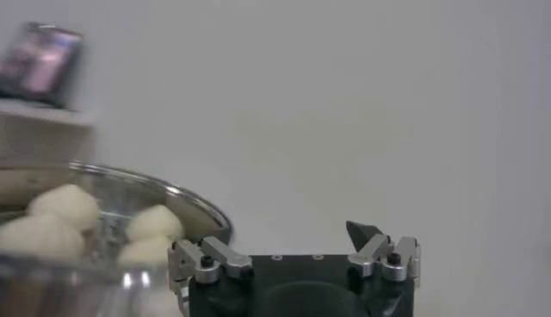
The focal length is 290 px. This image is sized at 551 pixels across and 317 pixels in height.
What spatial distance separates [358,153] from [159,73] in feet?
1.695

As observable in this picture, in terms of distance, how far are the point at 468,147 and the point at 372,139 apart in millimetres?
159

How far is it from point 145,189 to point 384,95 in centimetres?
43.9

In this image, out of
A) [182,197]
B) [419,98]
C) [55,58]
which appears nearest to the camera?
[182,197]

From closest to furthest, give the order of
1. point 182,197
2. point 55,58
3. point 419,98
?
1. point 182,197
2. point 419,98
3. point 55,58

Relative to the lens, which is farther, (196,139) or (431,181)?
(196,139)

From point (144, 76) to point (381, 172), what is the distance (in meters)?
0.613

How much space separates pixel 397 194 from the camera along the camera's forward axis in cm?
51.0

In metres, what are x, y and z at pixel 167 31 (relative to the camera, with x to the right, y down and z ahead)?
(-0.276, -0.323, 0.703)

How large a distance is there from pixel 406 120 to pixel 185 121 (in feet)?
1.565

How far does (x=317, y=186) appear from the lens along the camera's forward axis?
556mm

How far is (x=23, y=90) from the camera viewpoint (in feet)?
2.947

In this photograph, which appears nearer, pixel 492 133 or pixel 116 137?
pixel 492 133

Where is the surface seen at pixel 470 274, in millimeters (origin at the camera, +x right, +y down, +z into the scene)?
(319, 187, 470)

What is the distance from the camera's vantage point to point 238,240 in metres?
0.612

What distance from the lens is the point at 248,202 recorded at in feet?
2.001

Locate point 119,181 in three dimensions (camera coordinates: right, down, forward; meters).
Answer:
(-0.247, 0.030, 0.439)

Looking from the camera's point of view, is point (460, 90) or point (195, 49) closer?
point (460, 90)

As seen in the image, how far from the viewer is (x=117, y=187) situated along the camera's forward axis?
1.438 ft

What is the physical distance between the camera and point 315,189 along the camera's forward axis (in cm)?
55.8

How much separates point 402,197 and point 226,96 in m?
0.417

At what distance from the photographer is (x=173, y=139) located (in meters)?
0.681

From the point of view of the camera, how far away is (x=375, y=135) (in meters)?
0.523
